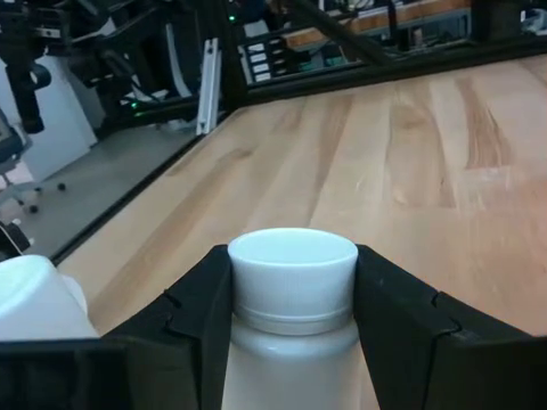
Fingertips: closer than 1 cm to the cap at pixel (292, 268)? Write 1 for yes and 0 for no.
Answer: 0
